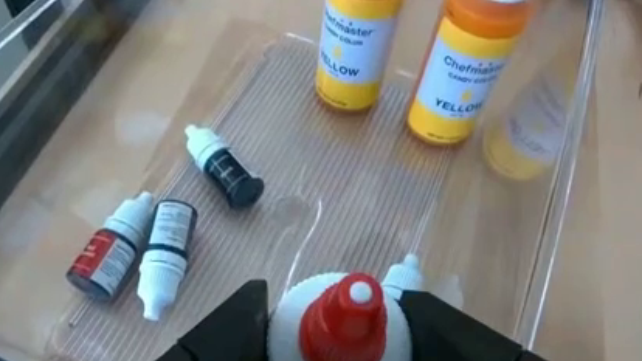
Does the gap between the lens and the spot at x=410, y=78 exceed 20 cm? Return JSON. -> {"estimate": true}
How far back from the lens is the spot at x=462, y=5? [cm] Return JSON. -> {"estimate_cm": 20.1}
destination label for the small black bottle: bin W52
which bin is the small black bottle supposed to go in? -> bin W52
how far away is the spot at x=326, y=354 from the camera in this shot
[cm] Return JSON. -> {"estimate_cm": 8.2}
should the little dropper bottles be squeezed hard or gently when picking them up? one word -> gently
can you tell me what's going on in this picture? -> a gripper is over a clear ribbed tray holding small dropper bottles and larger candy color bottles, with a red-tipped white cap between its black fingers.
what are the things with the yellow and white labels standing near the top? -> they're bottles of chefmaster candy color.
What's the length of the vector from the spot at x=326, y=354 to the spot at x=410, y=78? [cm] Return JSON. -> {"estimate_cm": 21.6}
